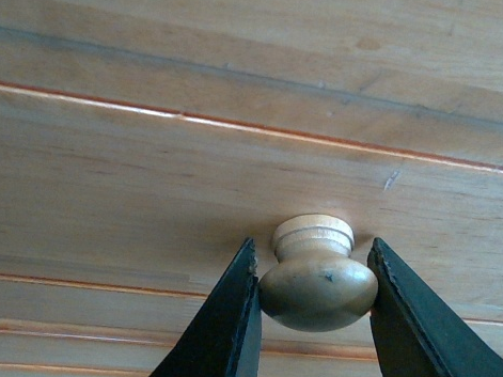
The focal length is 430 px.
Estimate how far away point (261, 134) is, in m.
0.075
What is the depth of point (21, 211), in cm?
9.1
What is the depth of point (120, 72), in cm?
6.5
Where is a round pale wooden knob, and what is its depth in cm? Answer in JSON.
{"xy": [317, 289], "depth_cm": 8.1}
